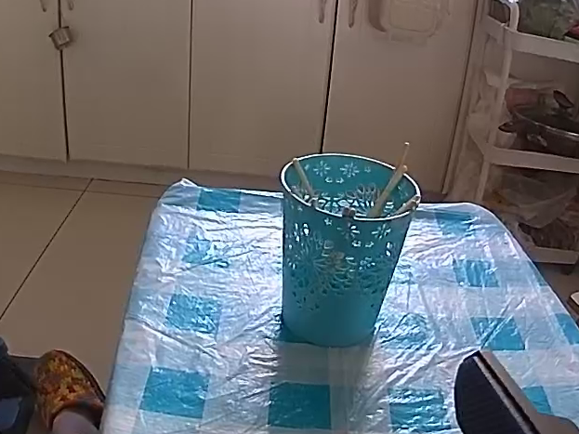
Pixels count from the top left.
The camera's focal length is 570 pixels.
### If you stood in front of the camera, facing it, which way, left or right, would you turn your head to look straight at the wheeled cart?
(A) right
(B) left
B

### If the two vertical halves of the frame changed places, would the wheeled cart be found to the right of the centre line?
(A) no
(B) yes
A

